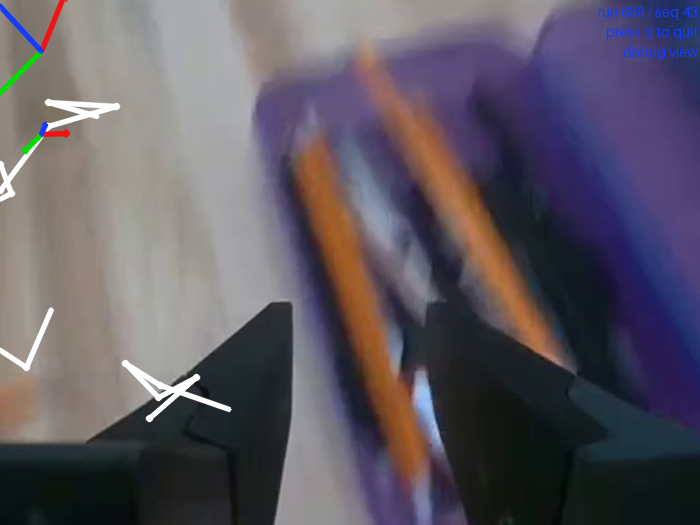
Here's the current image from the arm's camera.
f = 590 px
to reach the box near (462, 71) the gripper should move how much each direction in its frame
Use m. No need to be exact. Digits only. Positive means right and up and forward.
[0.07, 0.02, 0.21]
